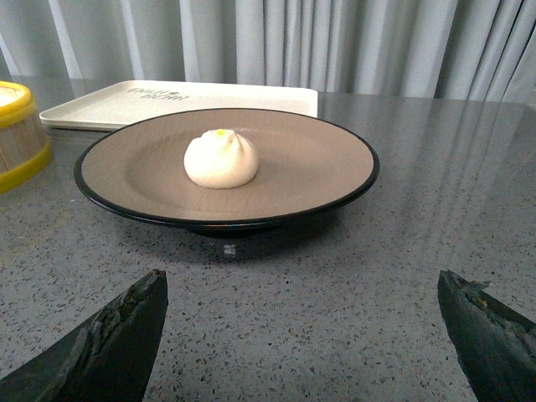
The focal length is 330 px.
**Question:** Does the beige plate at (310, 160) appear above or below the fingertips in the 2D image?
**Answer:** The beige plate at (310, 160) appears above the fingertips in the 2D image.

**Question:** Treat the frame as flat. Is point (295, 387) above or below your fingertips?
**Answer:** Point (295, 387) appears below the fingertips in the frame.

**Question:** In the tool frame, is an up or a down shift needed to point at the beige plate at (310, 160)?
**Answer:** In the end effector's frame, pointing straight at the beige plate at (310, 160) requires the gripper to move down.

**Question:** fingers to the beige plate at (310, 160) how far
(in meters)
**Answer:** The gap is 0.207 m.

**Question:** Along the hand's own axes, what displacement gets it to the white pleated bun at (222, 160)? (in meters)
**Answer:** The gripper should go 0.042 m to the left, 0.025 m down and 0.153 m forward.

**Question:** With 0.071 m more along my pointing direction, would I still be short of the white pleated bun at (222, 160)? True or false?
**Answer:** True

